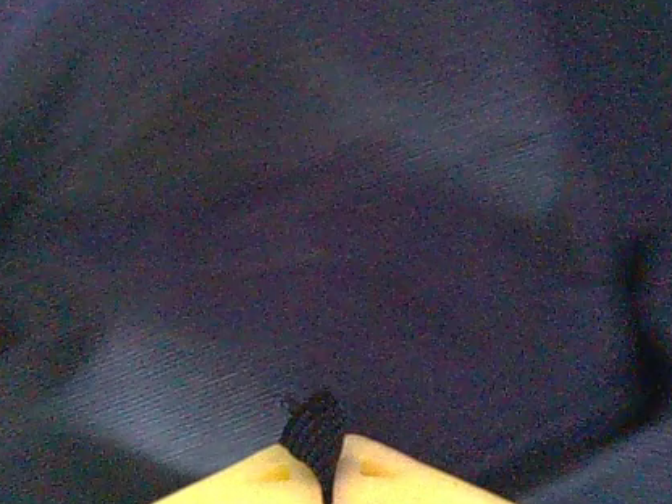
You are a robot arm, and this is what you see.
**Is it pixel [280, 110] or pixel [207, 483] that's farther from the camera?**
Pixel [280, 110]

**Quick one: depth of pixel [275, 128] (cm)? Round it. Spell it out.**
Sixteen centimetres

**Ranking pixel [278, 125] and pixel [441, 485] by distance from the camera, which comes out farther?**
Pixel [278, 125]

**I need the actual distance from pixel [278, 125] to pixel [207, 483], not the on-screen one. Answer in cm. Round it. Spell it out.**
Ten centimetres

